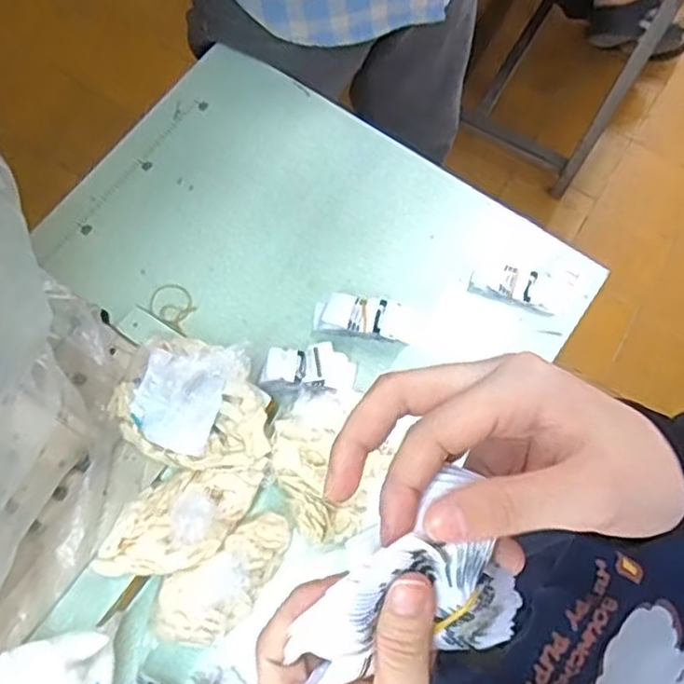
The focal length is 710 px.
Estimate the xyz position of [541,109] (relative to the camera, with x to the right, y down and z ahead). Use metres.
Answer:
(0.480, -0.558, 1.714)

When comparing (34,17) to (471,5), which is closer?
(471,5)

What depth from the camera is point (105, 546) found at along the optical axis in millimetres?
597

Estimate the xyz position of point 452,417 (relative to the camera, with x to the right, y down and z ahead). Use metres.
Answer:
(0.038, 0.026, 0.247)

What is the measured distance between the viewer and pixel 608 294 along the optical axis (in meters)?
1.502

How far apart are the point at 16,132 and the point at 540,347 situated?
1.368m

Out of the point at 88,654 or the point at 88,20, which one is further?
the point at 88,20

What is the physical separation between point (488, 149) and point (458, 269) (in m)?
0.943

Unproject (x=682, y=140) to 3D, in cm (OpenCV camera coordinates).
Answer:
(80.1, -47.4, 167.9)

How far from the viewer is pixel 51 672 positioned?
21.89 inches

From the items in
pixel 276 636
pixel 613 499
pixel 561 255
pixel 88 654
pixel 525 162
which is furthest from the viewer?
pixel 525 162

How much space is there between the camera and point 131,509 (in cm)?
61.3

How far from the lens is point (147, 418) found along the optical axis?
24.23 inches

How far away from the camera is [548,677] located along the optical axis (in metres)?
0.335

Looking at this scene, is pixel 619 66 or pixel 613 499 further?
pixel 619 66

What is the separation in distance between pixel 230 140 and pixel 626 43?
1.172 metres

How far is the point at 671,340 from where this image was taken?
1495 millimetres

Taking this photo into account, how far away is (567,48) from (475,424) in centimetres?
161.8

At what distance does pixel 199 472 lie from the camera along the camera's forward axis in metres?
0.636

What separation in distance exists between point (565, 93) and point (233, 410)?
53.70 inches

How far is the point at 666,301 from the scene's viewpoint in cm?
153.1

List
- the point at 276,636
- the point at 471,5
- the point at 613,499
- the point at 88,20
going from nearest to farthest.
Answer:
the point at 613,499, the point at 276,636, the point at 471,5, the point at 88,20

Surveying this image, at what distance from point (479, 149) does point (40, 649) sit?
4.473 feet
